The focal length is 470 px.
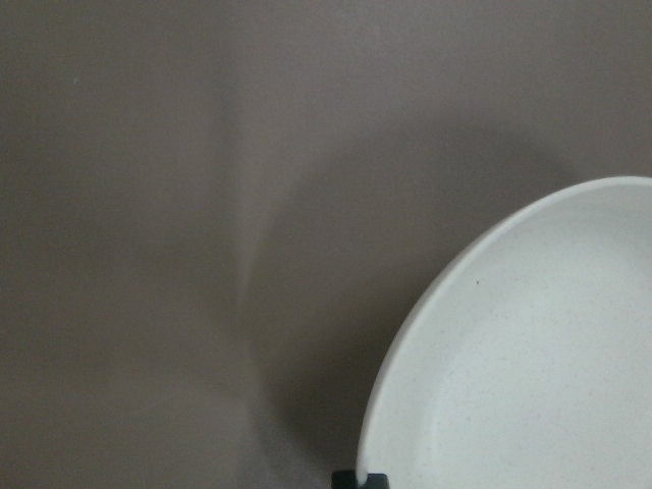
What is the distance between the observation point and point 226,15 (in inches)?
7.39

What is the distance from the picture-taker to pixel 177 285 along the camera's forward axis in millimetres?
188

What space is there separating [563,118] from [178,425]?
22.8 centimetres

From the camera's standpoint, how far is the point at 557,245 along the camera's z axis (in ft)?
0.618

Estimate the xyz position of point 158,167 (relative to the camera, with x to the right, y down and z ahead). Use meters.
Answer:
(-0.065, -0.031, 0.184)

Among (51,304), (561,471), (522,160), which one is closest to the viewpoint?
(51,304)

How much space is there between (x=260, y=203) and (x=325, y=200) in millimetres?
28

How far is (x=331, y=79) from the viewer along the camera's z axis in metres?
0.201

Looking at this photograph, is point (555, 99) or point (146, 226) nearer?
point (146, 226)

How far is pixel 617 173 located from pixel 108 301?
0.252m

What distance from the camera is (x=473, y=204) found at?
223 mm

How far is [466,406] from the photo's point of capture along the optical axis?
0.186 m

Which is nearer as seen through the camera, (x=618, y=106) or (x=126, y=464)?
(x=126, y=464)

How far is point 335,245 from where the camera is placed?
0.205 meters

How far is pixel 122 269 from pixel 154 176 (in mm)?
38

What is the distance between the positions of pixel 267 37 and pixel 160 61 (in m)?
0.044

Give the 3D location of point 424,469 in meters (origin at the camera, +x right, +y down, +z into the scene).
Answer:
(0.037, 0.084, 0.180)

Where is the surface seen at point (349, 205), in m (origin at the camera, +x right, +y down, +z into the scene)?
(0.010, -0.018, 0.206)

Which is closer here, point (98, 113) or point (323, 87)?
point (98, 113)

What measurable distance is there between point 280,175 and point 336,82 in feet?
0.154

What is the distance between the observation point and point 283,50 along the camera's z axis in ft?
0.639

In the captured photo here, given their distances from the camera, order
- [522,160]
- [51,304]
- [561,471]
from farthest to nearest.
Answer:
[522,160], [561,471], [51,304]

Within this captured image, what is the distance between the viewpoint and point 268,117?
195 mm
